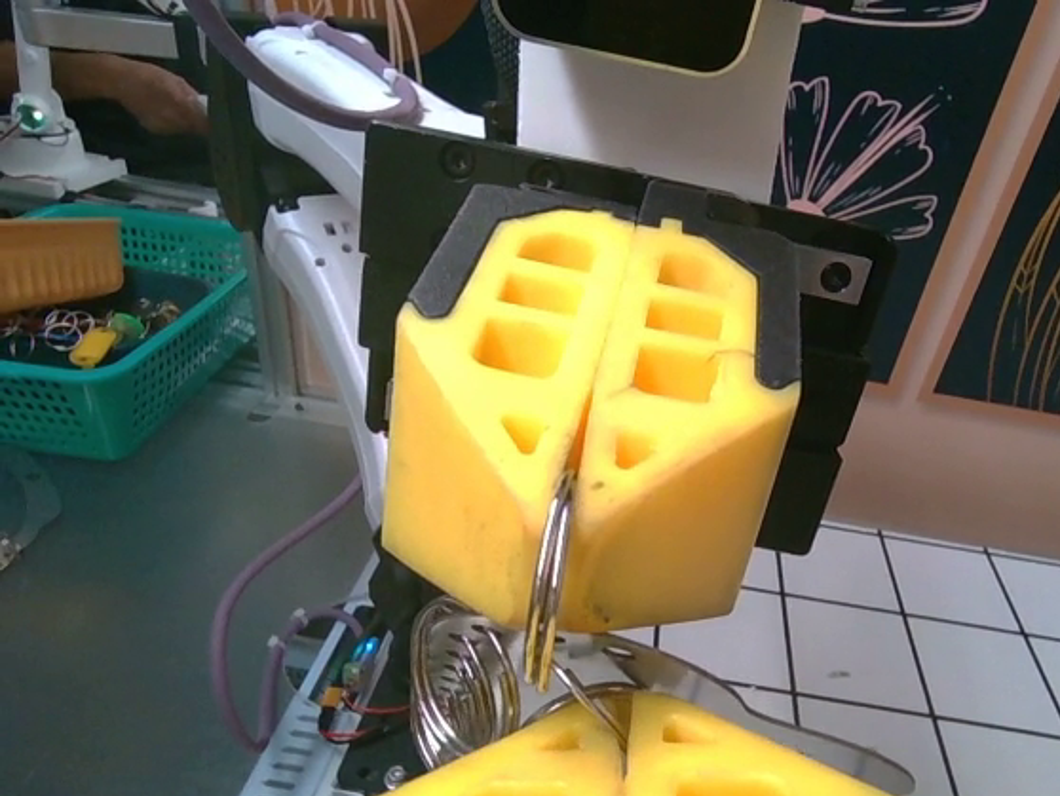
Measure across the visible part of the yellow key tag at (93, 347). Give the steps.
Actual size ≈ 3.9 cm
Opposite edges: (79, 366), (108, 328)
Size in pixels = √((108 - 79)² + (366 - 328)²) = 48 px
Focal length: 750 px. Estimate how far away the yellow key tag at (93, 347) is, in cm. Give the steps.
Distance = focal length · actual size / size in pixels = 750 · 3.9 / 48 = 60.9 cm
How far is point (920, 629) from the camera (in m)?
0.597
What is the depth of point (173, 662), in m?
0.482
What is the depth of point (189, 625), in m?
0.507
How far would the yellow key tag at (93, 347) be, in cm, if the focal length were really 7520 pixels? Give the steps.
Distance = focal length · actual size / size in pixels = 7520 · 3.9 / 48 = 611.0 cm
